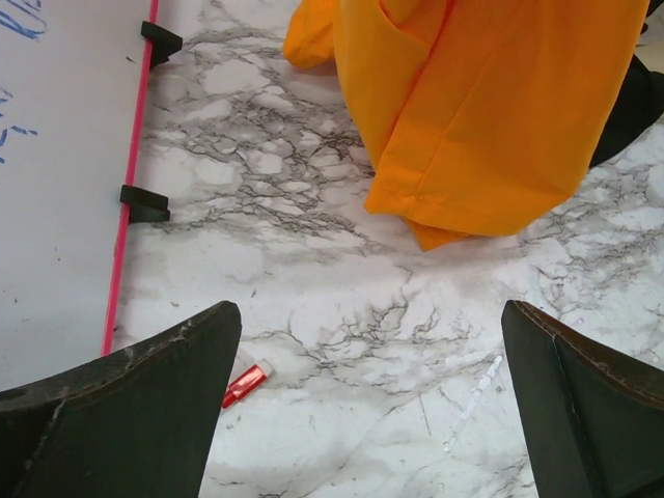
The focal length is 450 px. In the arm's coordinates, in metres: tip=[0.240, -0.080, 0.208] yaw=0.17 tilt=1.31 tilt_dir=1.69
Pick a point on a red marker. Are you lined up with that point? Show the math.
Red marker: at (260, 370)
Where the gripper would land if lowered vertically: (323, 393)
Offset right in the picture ~ -0.045 m
Offset up in the picture ~ 0.012 m
Picture right, in the arm's axes = (cos(yaw), sin(yaw)) = (cos(0.17), sin(0.17)) = (0.986, 0.169)
Picture up, in the arm's axes = (-sin(yaw), cos(yaw)) = (-0.169, 0.986)
Move = offset right * picture right + offset up * picture up = -0.045 * (0.986, 0.169) + 0.012 * (-0.169, 0.986) = (-0.046, 0.004) m
Target = tip + move = (0.240, -0.080) + (-0.046, 0.004) = (0.194, -0.076) m
Distance to move = sqrt((-0.046)**2 + 0.004**2) = 0.046 m
Lined up (within 0.02 m)? 0.046 >= 0.02, so no
